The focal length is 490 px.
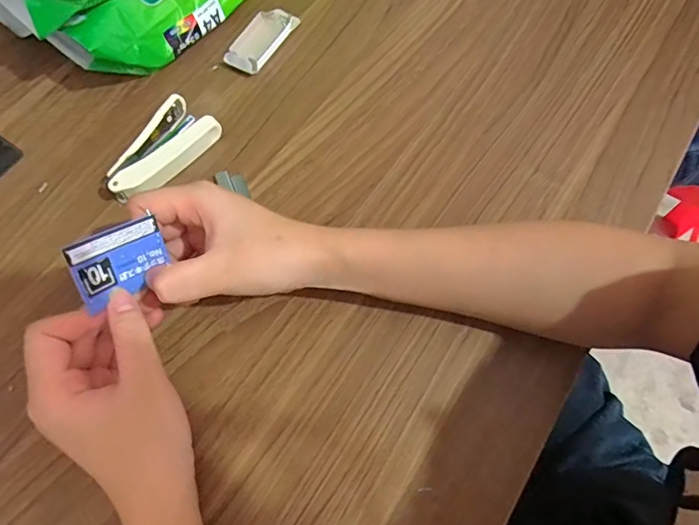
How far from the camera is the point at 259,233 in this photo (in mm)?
282

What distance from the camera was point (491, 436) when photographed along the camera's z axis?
304 mm

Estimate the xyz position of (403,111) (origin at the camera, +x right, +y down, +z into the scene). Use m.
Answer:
(0.044, -0.123, 0.399)

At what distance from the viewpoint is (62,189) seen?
1.203 ft

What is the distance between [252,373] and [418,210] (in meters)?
0.166

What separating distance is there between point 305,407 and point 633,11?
0.452 meters

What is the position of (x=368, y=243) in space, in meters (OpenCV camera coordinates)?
(0.011, -0.011, 0.294)

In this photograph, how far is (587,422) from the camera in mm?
496

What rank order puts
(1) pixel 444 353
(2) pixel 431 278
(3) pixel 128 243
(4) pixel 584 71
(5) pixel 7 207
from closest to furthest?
(3) pixel 128 243
(2) pixel 431 278
(1) pixel 444 353
(5) pixel 7 207
(4) pixel 584 71

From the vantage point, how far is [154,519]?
241mm

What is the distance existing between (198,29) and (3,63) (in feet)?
0.543

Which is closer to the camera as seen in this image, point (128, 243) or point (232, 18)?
point (128, 243)

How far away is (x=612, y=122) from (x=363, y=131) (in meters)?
0.207

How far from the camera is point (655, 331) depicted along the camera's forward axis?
0.285 metres

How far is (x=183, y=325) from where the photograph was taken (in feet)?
1.070

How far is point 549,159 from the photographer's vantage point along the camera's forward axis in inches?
15.21

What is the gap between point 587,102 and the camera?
1.353 feet

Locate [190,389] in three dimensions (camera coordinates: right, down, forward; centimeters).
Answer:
(-10.2, 8.1, 31.3)

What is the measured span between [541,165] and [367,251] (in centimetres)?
18.2

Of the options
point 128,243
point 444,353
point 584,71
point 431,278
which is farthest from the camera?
point 584,71

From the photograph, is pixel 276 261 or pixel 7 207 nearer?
pixel 276 261

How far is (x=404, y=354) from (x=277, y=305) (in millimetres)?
91
